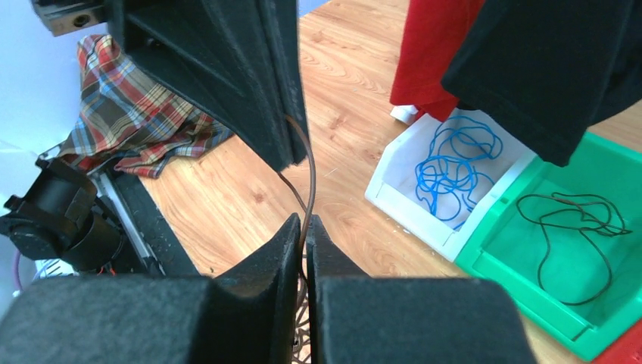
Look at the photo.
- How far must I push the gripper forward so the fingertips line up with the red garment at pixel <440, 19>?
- 196 mm.
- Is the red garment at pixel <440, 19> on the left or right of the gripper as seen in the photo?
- From what I can see, right.
